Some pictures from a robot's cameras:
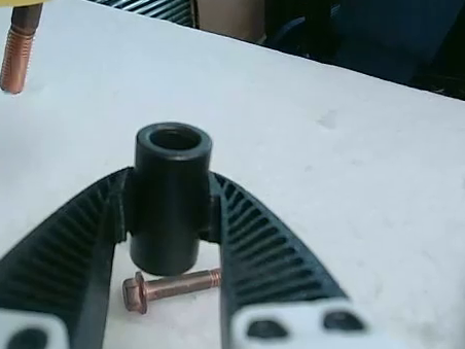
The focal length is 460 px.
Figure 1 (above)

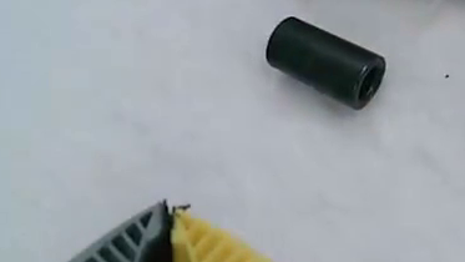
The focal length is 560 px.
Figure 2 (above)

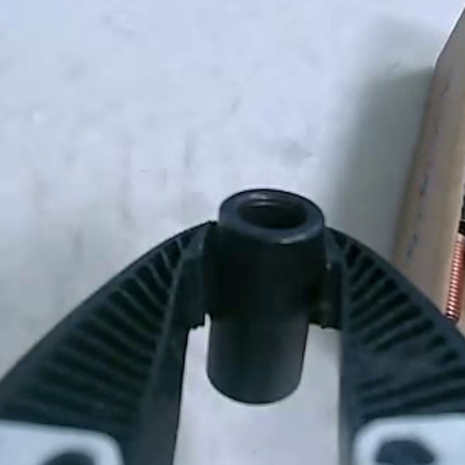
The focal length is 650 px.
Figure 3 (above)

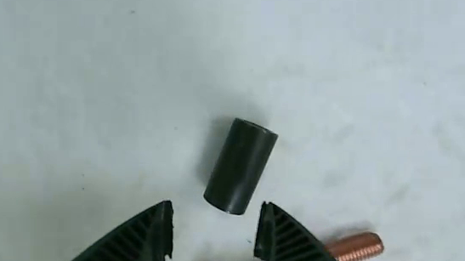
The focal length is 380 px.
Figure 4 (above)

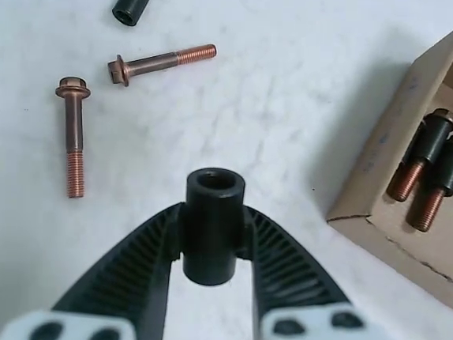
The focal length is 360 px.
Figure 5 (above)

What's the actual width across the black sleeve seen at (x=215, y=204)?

The real width of the black sleeve seen at (x=215, y=204) is roughly 2.4 cm.

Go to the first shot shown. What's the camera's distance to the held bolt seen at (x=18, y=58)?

The camera is separated from the held bolt seen at (x=18, y=58) by 17.4 cm.

